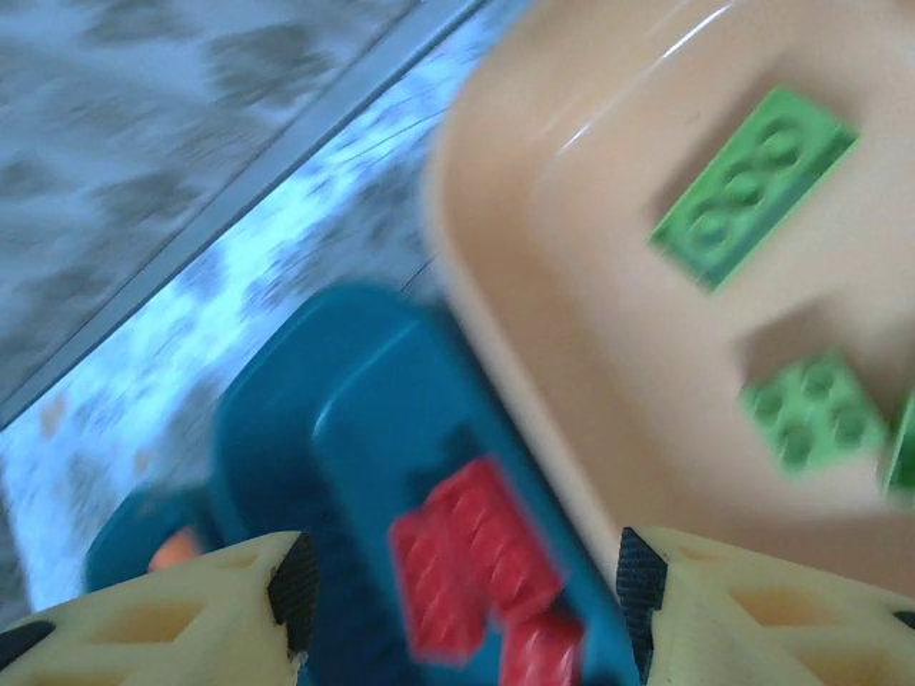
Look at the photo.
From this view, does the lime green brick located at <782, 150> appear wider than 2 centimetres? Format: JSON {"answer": true}
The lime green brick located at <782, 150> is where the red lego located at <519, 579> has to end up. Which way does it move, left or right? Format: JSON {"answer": "right"}
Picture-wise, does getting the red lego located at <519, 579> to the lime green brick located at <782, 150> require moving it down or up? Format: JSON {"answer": "up"}
